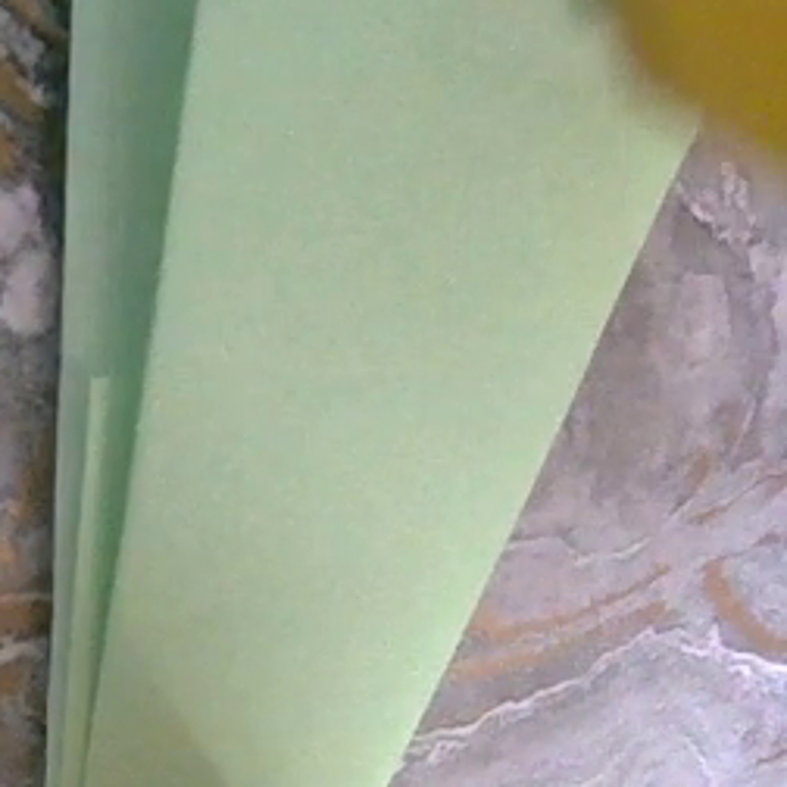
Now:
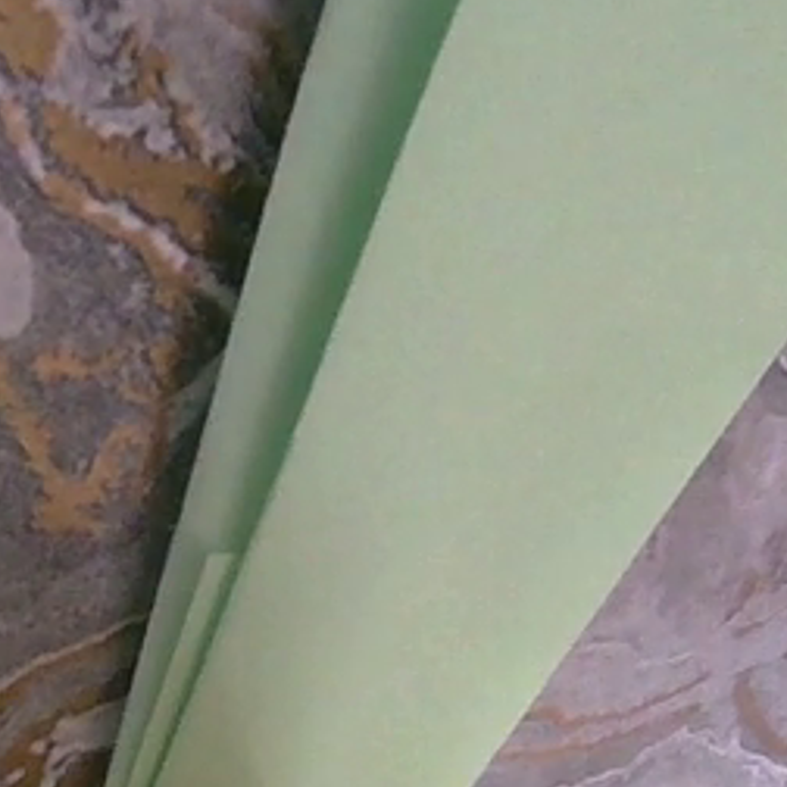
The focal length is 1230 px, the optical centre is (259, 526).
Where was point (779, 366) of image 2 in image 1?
[692, 217]
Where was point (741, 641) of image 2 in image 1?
[702, 529]
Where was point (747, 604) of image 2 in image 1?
[702, 487]
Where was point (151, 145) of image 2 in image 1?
out of view
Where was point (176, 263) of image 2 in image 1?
out of view
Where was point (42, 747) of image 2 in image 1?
out of view
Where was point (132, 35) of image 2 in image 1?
out of view
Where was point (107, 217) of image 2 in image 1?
out of view
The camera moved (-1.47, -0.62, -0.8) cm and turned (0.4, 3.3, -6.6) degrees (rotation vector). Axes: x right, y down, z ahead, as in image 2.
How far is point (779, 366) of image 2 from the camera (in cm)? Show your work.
Match in image 1: (692, 217)
Lens distortion: small
Without the rotation = (692, 217) rotated by (-0.4, -3.3, 6.6) degrees = (645, 279)
Shift in x = 645 − 779 = -134 px
Pixels from centre = 645 − 259 = 386 px
Depth = (focal length × move right − pixels from centre × move ahead) / shift = (1230 × (-1.47) − 386 × (-0.8)) / (-134) = (-1808.1 − (-308.8)) / (-134) = -1499.3 / (-134) = 11.2 cm
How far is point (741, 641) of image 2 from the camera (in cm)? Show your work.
Match in image 1: (702, 529)
Lens distortion: small
Without the rotation = (702, 529) rotated by (-0.4, -3.3, 6.6) degrees = (620, 583)
Shift in x = 620 − 741 = -121 px
Pixels from centre = 620 − 259 = 361 px
Depth = (focal length × move right − pixels from centre × move ahead) / shift = (1230 × (-1.47) − 361 × (-0.8)) / (-121) = (-1808.1 − (-288.8)) / (-121) = -1519.3 / (-121) = 12.6 cm
